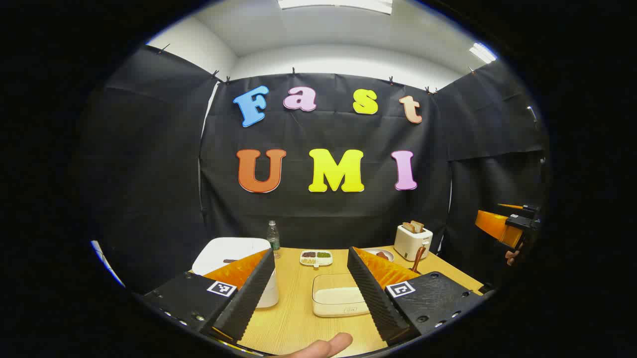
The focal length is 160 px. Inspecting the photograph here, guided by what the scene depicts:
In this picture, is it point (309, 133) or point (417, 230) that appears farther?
point (309, 133)

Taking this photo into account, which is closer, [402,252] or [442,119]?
[402,252]

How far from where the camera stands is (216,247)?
42.9 centimetres

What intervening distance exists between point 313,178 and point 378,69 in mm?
1189

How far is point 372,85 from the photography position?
0.944 metres

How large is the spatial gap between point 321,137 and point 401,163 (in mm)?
542

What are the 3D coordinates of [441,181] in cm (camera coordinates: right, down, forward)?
(85.4, -0.4, 86.2)

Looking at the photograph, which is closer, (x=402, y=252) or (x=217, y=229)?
(x=402, y=252)

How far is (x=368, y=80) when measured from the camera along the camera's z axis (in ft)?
3.091

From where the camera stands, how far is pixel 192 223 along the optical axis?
29.29 inches

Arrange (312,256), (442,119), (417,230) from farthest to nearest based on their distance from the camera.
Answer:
(442,119) → (312,256) → (417,230)

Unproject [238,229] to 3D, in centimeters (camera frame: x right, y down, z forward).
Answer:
(-50.8, 35.0, 88.1)

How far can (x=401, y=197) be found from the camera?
926 millimetres

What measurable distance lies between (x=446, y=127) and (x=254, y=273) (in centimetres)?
132.0

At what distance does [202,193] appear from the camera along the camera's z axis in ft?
2.772

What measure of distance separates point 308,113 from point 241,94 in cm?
55.2

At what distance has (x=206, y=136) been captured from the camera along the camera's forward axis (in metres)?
0.850

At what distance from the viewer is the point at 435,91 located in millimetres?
845

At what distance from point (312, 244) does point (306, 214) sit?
0.231 metres

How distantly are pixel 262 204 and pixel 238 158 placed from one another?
0.369 metres

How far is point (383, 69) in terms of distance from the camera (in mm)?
955

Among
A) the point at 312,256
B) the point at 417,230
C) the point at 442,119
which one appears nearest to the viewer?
the point at 417,230

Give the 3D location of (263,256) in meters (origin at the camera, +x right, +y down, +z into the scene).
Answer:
(-0.047, 0.074, 0.119)
